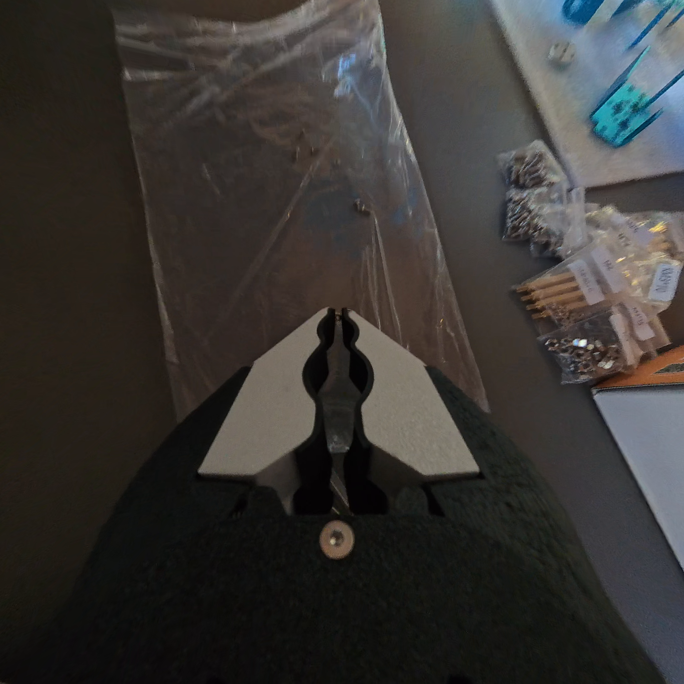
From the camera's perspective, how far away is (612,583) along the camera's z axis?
0.525 ft

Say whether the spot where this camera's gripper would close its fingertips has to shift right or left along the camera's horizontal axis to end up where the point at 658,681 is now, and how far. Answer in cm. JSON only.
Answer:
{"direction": "right", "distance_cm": 4.4}

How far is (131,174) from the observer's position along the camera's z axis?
178 millimetres

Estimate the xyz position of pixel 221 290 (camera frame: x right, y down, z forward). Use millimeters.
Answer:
(-72, -31, 170)

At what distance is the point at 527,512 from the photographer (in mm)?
57

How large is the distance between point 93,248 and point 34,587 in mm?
173

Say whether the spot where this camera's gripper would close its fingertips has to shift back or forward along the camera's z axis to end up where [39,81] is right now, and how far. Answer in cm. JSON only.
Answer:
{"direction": "forward", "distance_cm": 3.1}

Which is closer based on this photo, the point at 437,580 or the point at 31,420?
the point at 437,580

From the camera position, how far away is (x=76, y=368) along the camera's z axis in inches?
6.07

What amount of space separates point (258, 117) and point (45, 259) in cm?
15.7

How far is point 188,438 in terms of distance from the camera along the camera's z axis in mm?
72

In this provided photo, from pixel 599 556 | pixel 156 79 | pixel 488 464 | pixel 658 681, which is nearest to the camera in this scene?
pixel 658 681

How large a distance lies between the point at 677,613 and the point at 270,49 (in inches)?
17.06

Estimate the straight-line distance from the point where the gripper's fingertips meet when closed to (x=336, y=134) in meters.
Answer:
0.136

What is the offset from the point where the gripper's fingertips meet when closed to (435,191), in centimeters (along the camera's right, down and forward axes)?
(6.5, -8.8, 4.5)

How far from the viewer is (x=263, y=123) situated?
194 millimetres

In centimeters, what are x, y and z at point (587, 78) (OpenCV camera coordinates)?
(19.2, -20.6, 22.4)

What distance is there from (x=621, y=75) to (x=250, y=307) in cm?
32.3

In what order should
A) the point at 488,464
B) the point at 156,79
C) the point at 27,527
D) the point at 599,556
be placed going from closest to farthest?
the point at 488,464 < the point at 27,527 < the point at 599,556 < the point at 156,79

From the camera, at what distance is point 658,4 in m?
0.246

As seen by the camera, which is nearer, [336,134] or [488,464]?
[488,464]

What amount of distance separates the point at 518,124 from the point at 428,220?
11.2 centimetres

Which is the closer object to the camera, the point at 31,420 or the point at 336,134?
the point at 31,420

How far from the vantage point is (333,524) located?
5.2 centimetres

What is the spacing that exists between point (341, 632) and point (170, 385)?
15.1 centimetres

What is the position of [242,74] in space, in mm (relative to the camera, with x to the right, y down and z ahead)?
(-69, -185, 198)

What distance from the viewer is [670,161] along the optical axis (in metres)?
0.218
